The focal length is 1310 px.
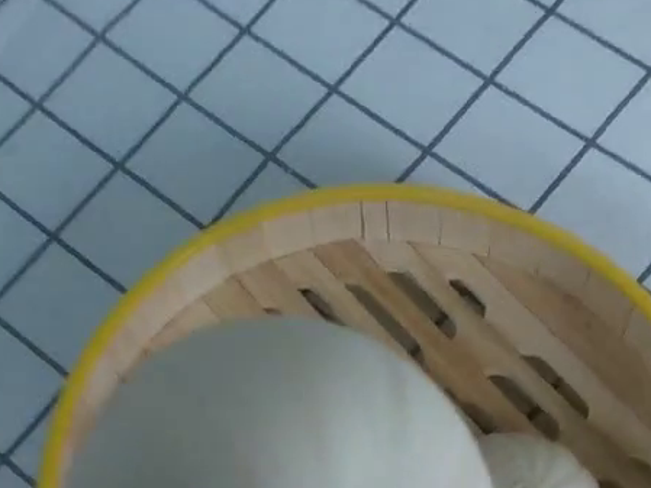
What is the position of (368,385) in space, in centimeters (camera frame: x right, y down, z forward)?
(0.4, 1.4, 12.6)

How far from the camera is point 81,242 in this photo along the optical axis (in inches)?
20.85

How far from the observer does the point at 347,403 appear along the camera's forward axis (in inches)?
4.82

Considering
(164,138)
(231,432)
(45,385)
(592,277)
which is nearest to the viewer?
(231,432)

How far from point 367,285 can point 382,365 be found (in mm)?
352

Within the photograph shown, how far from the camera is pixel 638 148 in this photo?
52.9cm

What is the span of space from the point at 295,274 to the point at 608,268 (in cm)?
11.4

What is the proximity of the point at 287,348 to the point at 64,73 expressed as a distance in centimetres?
45.9

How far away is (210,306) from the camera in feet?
1.567

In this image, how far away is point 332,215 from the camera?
1.526ft

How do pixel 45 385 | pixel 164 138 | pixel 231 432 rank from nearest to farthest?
pixel 231 432, pixel 45 385, pixel 164 138

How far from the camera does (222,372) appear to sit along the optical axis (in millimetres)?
127

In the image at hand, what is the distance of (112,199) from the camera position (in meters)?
0.537

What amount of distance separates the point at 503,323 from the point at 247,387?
0.354m

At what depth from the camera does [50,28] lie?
0.577 meters

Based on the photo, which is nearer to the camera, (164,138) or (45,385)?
(45,385)

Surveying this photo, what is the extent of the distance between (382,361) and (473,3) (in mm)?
452

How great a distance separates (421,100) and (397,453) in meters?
0.433

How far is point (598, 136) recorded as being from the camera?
532 mm

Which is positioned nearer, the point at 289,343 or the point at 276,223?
the point at 289,343

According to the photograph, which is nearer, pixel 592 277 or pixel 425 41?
pixel 592 277

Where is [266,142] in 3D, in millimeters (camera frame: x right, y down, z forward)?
(-25, -42, 544)

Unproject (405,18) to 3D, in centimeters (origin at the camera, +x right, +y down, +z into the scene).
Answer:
(3.3, -9.5, 56.5)
